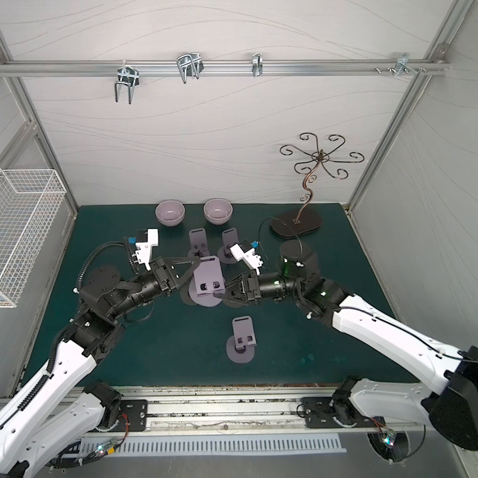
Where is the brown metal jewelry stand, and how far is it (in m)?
(290, 224), 1.165 m
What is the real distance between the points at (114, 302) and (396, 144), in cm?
105.4
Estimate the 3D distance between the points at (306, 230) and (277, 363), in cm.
52.8
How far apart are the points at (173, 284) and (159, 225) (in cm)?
61.4
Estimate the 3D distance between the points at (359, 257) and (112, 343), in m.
0.962
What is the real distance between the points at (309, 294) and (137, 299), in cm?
34.1
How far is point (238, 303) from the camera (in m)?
0.650
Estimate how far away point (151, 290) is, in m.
0.565
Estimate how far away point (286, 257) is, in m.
0.580
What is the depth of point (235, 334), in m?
0.810
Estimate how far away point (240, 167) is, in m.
1.143
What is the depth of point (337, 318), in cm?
53.3
